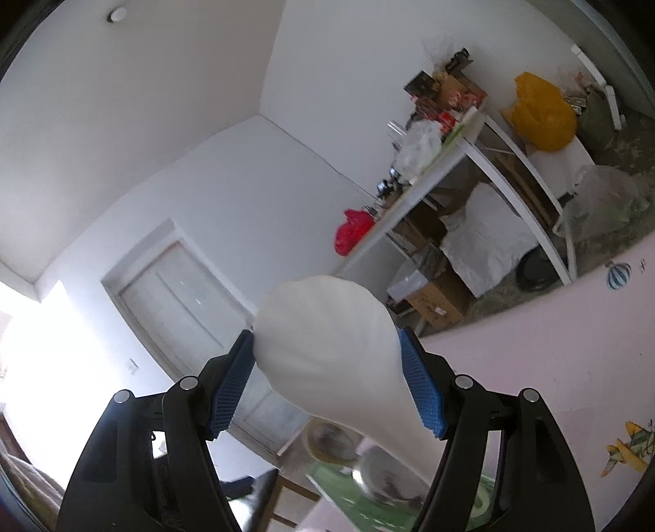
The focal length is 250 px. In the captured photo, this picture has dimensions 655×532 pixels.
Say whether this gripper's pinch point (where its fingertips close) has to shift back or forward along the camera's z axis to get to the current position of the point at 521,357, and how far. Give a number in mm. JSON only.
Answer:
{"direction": "forward", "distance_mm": 98}

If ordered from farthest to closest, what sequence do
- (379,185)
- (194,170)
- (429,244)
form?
(194,170), (379,185), (429,244)

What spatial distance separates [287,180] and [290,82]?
110.0 cm

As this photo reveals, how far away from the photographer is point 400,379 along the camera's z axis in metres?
0.096

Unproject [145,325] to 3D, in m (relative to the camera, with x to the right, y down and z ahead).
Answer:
(-1.537, 0.475, 1.733)

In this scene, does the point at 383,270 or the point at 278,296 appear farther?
the point at 383,270

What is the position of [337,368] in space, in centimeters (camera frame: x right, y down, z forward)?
(0.6, 4.0, 9.9)

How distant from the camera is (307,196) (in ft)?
7.781

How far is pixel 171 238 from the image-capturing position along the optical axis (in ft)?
6.625

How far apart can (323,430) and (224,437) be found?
1.854 m

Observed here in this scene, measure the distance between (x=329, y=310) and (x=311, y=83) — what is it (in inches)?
101.86

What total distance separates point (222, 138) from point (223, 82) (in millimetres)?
693

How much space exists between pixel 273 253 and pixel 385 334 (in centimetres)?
201.7

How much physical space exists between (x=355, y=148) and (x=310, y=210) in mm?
758

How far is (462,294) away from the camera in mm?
1284

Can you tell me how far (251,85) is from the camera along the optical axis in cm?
215.3

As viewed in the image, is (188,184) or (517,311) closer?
(517,311)

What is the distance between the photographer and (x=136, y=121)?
1388 millimetres

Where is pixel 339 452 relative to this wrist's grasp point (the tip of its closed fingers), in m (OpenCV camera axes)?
(0.013, 0.130, 0.058)

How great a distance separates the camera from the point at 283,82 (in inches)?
82.94

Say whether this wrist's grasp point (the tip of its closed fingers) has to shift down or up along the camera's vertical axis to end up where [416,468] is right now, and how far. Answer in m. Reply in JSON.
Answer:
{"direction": "down", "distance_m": 0.053}

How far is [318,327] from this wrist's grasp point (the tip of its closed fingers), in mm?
24

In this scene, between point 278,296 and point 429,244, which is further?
point 429,244

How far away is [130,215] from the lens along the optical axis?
1817 mm

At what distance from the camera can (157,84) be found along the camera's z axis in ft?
4.176

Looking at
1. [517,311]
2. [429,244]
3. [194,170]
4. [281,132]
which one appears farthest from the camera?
[281,132]

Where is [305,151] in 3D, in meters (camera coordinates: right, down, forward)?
(-0.215, -1.340, 2.602)
